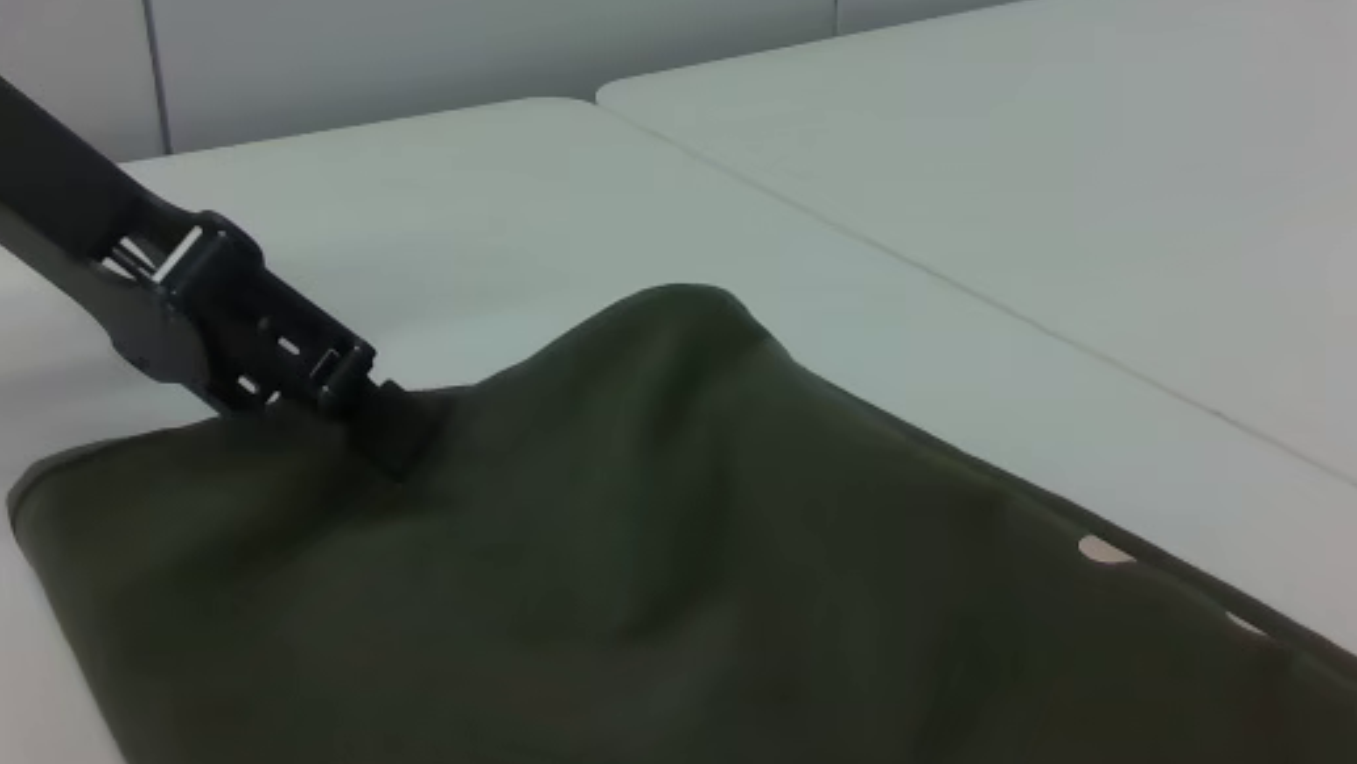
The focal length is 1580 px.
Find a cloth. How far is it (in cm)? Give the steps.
Pixel: (683, 628)
Edges: (48, 595), (1237, 595)
Span in the image = 1237 - 48 = 1189 px
Actual span ≈ 29.9 cm
Distance = focal length * actual span / span in the image = 1580 * 29.9 / 1189 = 39.7 cm
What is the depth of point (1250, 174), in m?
0.684
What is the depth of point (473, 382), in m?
0.530
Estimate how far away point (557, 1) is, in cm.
84.0
